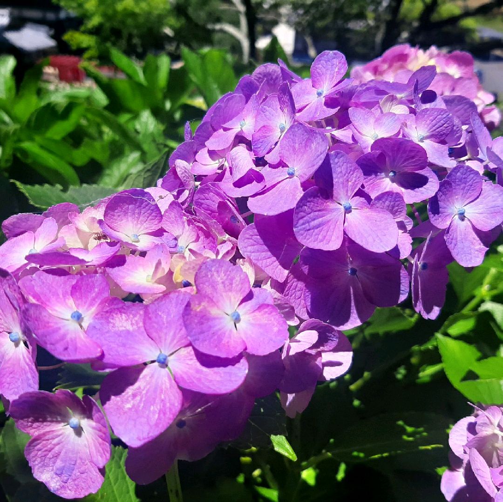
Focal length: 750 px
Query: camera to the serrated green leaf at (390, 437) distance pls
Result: 0.336 metres.
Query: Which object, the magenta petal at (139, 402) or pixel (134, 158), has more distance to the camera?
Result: Pixel (134, 158).
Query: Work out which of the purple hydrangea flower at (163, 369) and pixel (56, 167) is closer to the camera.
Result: The purple hydrangea flower at (163, 369).
